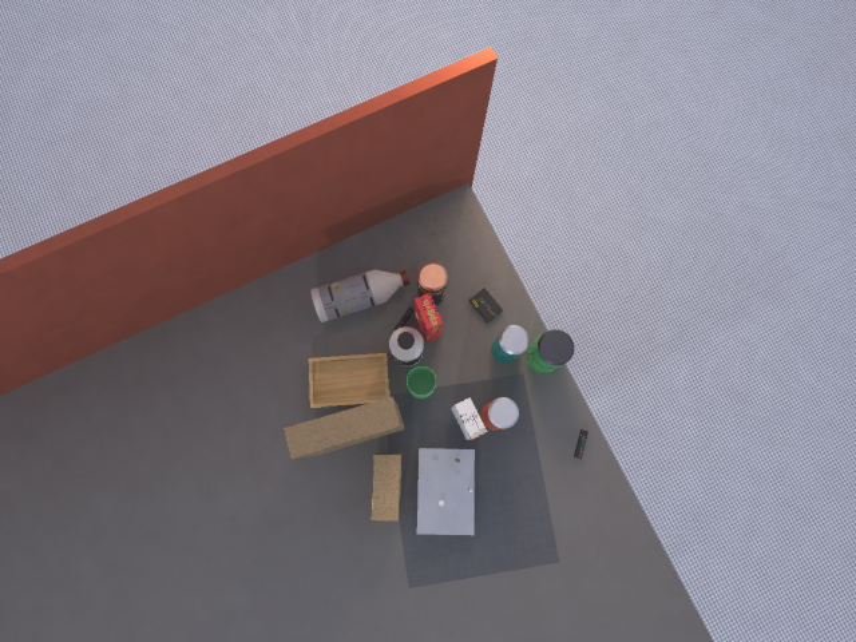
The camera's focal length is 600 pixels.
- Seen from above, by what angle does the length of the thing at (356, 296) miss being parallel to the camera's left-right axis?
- 18 deg.
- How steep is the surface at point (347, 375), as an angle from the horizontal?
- 0 deg.
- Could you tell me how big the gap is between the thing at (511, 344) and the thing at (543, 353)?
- 1.7 cm.
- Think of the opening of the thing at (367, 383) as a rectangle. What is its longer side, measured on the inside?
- 13.8 cm.
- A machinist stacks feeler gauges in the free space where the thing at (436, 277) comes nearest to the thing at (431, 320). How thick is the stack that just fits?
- 0.8 cm.
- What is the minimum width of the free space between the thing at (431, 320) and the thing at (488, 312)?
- 8.2 cm.
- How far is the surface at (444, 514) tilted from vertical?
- 90 deg.
